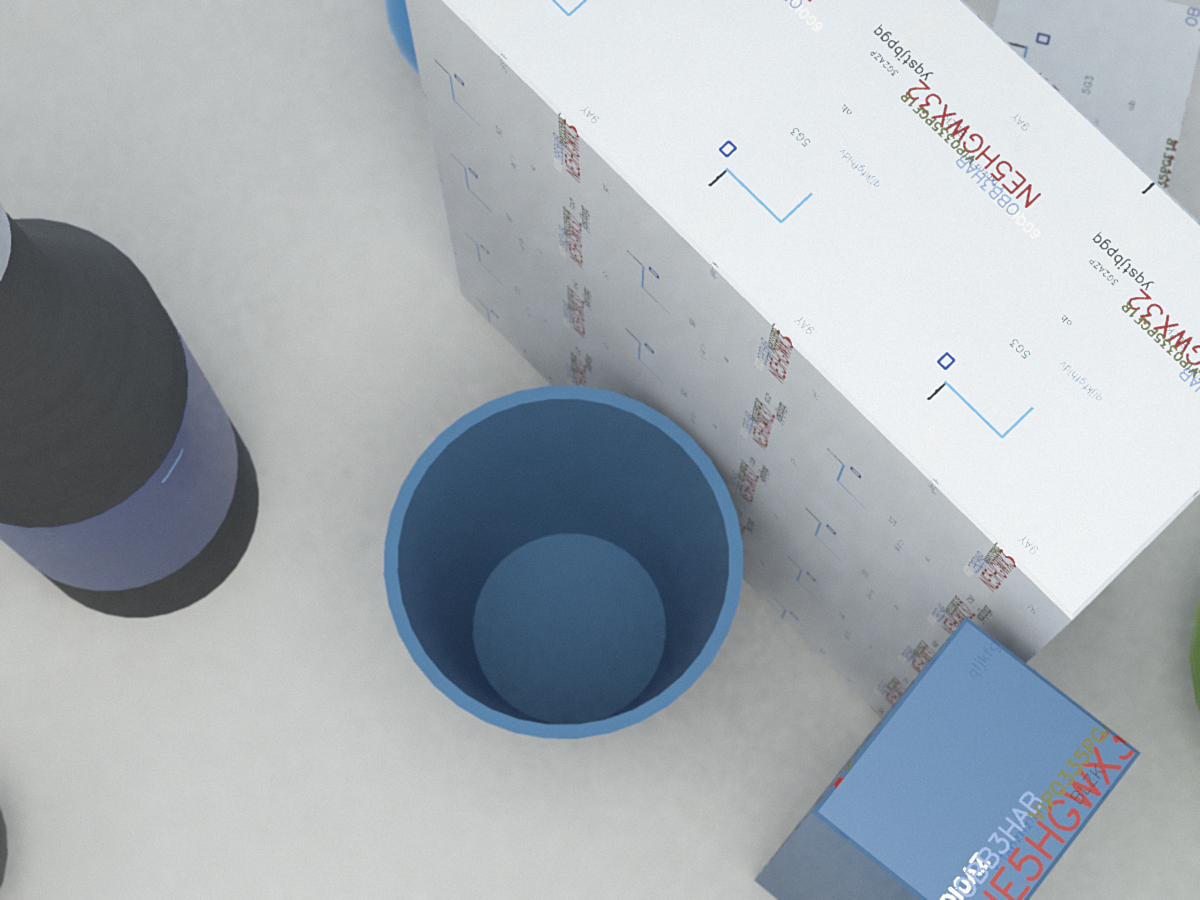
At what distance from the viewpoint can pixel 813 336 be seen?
1.458 feet

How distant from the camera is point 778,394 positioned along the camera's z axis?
1.571ft

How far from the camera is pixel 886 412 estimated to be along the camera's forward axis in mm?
441

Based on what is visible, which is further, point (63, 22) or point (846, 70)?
point (63, 22)

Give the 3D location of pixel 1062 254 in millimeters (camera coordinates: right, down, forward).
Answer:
(80, -34, 448)

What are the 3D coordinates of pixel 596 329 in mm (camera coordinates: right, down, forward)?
(-1, -26, 565)

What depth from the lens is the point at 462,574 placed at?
2.043 feet

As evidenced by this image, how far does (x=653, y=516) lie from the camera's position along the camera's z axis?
61.1 centimetres

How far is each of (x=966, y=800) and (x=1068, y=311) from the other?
8.8 cm

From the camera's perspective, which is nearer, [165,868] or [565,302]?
[565,302]

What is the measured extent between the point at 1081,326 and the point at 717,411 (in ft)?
0.344

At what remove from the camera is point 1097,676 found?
0.645 meters

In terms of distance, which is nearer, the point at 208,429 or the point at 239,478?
the point at 208,429

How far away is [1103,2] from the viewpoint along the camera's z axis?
0.685 m

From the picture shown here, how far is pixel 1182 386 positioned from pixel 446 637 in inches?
8.48

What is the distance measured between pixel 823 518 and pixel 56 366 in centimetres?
15.6

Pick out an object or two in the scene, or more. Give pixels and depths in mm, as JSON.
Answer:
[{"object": "cup", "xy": [563, 562], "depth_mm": 648}]

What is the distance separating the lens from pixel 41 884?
634 mm
